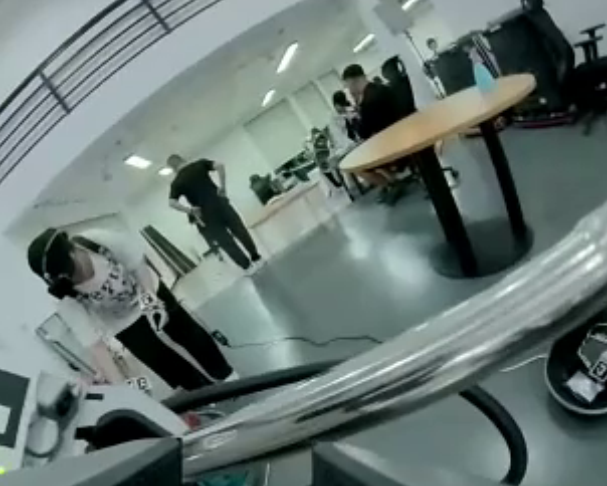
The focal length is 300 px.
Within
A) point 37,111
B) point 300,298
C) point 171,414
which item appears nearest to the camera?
point 171,414

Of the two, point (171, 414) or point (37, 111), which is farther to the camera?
point (37, 111)

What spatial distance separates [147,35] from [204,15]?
28.32 inches

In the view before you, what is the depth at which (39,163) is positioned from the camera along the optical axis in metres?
2.960

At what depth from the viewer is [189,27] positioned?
316.5 cm

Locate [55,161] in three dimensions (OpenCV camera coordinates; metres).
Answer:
(-2.991, -1.150, 3.013)

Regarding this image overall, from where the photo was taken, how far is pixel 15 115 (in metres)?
2.808

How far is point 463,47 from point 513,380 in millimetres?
3489

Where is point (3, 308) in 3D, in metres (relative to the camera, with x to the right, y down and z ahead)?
(-3.211, 0.589, 2.247)

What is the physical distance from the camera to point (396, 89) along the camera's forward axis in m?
2.601

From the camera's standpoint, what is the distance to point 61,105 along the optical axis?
2.982 m

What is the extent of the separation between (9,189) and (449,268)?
15.877 ft

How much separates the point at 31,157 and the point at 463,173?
15.992 feet

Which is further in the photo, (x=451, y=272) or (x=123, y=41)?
(x=123, y=41)

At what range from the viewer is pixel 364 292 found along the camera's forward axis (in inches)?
77.00

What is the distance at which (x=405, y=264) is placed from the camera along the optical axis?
200.4cm

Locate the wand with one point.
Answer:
[469, 320]

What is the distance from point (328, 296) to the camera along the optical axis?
216.6 cm
